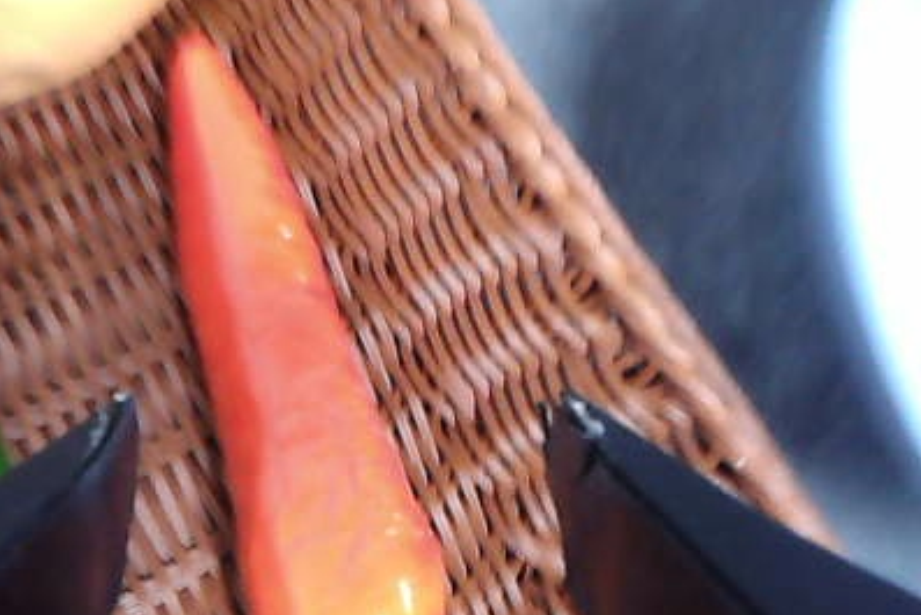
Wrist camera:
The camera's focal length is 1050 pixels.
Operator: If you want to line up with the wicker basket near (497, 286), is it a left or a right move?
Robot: right
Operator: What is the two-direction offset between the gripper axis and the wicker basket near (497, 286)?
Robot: right: 3.3 cm / down: 2.3 cm
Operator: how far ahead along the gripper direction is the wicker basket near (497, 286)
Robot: 9.6 cm
